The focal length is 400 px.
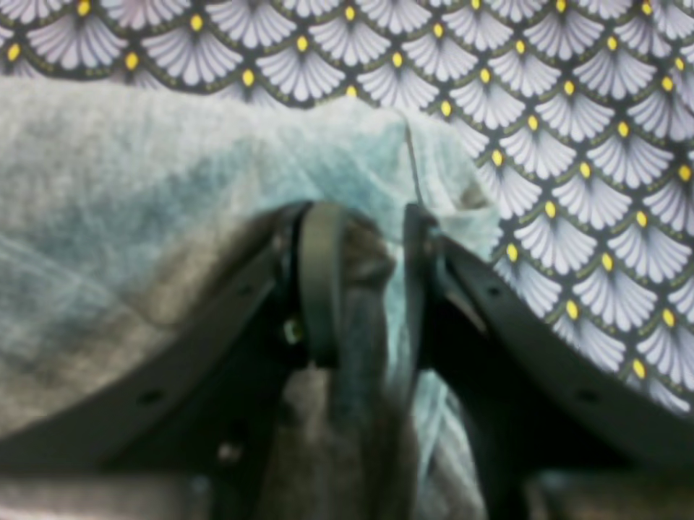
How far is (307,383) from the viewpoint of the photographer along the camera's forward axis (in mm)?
102

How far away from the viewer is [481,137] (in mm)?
159

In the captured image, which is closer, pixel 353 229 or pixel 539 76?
pixel 353 229

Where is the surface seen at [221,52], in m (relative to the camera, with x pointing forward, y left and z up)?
(0.152, 0.047, 0.078)

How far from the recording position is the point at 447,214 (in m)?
0.118

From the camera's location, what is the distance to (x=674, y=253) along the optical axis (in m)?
0.149

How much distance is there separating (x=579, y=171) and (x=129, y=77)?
0.175 meters

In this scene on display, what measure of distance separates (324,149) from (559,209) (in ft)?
0.331

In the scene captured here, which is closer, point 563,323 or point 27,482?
point 27,482

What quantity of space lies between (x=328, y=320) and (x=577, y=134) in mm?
140

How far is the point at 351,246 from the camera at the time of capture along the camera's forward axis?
4.29 inches

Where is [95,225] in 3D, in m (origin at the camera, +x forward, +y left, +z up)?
(0.100, 0.061, 0.008)

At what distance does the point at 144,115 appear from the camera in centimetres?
11.0

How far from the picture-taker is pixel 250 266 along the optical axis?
3.68 inches

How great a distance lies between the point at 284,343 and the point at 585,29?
197 mm

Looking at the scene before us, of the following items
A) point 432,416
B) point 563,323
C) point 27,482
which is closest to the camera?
point 27,482

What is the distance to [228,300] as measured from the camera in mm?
83

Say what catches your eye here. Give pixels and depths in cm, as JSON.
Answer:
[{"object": "T-shirt", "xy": [90, 217], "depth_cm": 10.0}]
